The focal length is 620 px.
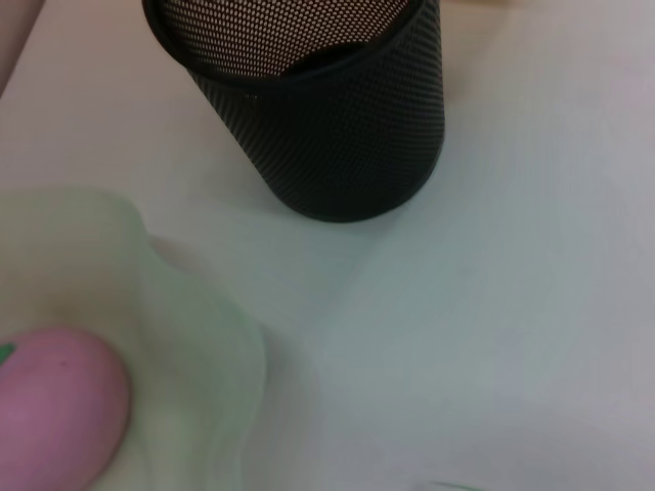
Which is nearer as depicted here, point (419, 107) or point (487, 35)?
point (419, 107)

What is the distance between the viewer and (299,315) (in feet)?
0.79

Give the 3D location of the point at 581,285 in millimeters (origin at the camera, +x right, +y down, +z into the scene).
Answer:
(92, 13, 220)

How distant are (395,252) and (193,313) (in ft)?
0.27

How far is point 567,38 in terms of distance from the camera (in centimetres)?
25.2

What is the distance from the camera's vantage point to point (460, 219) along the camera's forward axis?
23.8cm

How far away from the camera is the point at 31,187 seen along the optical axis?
11.25 inches

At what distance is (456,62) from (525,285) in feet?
0.32

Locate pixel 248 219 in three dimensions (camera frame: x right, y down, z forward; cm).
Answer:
(-3.0, -1.2, 25.8)

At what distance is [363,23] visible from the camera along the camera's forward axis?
24.9cm

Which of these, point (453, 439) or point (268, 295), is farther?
point (268, 295)

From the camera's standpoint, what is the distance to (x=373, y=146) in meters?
0.19

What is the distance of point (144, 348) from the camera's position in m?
0.23

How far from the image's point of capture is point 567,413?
20.9cm

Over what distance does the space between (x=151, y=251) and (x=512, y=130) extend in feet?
0.47

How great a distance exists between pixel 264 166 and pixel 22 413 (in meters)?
0.11

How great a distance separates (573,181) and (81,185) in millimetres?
206

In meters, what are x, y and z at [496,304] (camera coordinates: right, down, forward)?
(0.063, 0.020, 0.225)

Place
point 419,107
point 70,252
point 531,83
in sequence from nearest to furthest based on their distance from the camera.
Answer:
1. point 419,107
2. point 70,252
3. point 531,83

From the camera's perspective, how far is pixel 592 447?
204 millimetres

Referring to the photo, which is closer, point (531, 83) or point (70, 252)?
point (70, 252)

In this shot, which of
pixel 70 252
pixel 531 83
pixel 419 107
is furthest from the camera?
pixel 531 83

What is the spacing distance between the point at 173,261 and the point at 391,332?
0.10m
